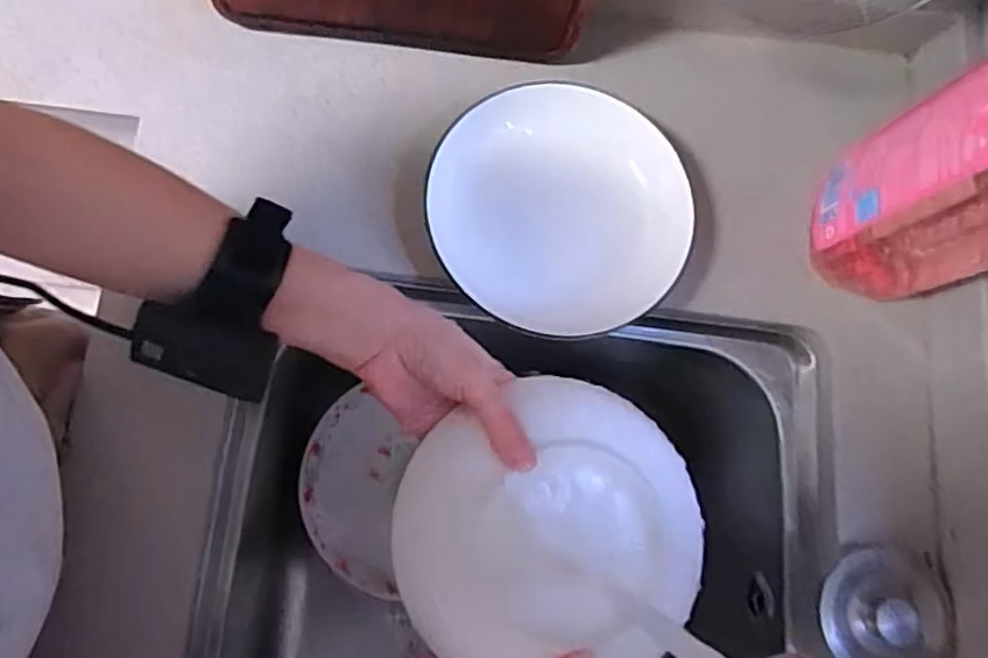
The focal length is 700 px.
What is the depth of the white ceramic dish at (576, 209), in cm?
48.0
